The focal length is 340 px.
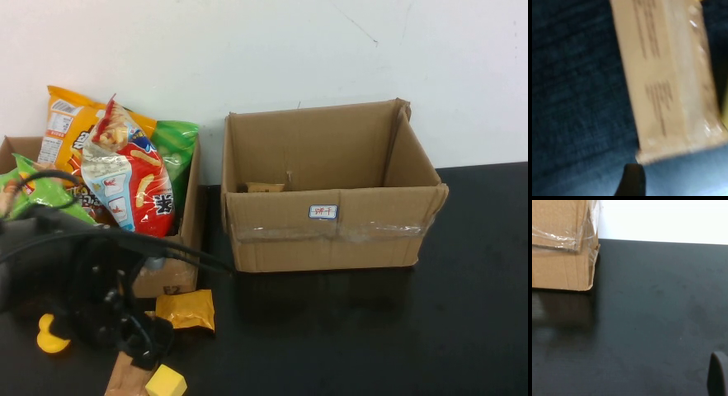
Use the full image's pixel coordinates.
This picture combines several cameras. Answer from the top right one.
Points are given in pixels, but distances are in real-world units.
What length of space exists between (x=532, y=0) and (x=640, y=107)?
0.097m

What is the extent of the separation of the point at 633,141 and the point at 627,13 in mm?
84

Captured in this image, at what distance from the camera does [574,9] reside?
0.703ft

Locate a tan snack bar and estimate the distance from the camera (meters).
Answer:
(665,62), 0.203 meters

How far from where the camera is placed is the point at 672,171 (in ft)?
0.340

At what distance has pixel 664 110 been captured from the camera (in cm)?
20.9

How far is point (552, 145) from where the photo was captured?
233mm

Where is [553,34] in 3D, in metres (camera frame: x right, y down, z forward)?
(-0.050, -0.041, 0.218)

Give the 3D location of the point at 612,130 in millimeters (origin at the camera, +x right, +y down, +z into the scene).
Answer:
(-12, 22, 228)

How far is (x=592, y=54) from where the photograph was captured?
219 millimetres

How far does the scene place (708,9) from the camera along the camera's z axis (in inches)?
8.17

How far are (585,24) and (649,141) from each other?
86mm

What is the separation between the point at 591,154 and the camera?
23.2 cm

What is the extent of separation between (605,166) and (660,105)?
0.061 meters

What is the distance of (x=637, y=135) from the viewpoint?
0.227 meters
